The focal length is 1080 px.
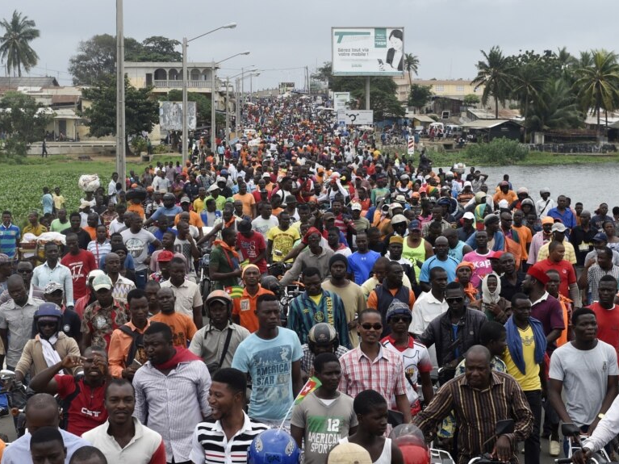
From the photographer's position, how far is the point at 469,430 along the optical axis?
21.8ft

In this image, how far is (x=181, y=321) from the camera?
896cm

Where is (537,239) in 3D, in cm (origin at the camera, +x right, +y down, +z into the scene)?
(310, 10, 1476)

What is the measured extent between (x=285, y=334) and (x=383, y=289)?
263 cm

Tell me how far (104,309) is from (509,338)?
3.41 meters

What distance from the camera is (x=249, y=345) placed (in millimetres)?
7514

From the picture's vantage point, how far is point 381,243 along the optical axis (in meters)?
14.3

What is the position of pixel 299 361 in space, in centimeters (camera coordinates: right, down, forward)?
(-7, 91, 766)

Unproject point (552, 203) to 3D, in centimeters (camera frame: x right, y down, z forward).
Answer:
(498, -58, 2223)

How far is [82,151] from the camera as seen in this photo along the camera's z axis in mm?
74930

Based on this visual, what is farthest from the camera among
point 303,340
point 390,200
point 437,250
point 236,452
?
point 390,200

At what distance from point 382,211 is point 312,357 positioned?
9.41 metres

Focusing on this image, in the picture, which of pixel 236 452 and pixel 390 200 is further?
pixel 390 200

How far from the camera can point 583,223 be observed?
56.8 feet

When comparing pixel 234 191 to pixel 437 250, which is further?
pixel 234 191

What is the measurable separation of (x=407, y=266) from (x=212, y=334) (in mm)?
4172

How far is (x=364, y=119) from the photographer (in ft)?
187

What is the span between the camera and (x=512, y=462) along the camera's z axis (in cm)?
654

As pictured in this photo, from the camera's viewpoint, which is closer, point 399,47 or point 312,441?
point 312,441

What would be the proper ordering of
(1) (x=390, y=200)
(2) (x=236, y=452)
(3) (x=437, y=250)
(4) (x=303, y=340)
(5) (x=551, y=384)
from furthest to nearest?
(1) (x=390, y=200) → (3) (x=437, y=250) → (4) (x=303, y=340) → (5) (x=551, y=384) → (2) (x=236, y=452)

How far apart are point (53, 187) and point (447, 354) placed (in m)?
41.1

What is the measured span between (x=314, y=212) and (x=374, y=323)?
8285 mm

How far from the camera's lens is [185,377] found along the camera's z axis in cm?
687
